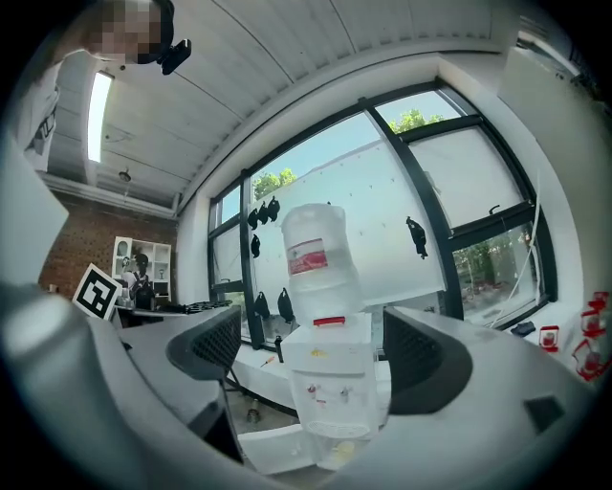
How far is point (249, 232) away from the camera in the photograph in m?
1.641

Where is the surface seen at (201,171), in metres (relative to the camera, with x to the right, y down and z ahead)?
(-1.719, -1.108, 1.900)

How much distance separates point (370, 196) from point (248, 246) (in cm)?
135.4

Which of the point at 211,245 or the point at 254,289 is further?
the point at 211,245

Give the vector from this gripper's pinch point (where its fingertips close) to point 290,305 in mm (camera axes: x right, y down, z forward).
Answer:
(-149, 546, 1137)

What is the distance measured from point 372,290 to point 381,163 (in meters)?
0.987

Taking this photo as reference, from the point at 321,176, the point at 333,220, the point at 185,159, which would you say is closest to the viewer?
the point at 333,220

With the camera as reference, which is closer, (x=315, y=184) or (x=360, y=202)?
(x=360, y=202)

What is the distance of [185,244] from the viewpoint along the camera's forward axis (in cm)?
207.7

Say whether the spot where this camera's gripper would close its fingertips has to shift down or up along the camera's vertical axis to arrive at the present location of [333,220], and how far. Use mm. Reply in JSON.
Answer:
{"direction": "up", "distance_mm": 126}

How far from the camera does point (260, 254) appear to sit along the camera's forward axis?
1.523 metres

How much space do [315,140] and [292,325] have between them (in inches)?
76.70

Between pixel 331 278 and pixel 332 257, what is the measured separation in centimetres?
6.7

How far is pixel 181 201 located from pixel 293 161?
2.576 meters

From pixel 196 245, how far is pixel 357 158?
8.031 feet

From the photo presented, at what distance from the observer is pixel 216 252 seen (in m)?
1.998

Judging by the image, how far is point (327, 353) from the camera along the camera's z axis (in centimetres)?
36.2

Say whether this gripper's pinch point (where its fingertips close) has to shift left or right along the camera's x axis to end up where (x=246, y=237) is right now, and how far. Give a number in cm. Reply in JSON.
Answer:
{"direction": "left", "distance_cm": 70.5}

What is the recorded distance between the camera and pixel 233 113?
1298 millimetres

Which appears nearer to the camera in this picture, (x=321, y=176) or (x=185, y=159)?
(x=321, y=176)

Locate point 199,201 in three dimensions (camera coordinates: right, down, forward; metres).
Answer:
(-1.876, -0.673, 2.122)

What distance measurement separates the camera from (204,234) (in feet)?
6.810

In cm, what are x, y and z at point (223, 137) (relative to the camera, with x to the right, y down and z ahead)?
(-115.9, -141.9, 157.4)

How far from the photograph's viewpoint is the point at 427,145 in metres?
0.788

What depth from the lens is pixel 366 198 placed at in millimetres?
1042

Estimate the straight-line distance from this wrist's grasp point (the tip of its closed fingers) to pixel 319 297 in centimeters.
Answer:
37.3

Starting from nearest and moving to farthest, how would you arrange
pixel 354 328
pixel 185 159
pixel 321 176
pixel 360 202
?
pixel 354 328 → pixel 360 202 → pixel 321 176 → pixel 185 159
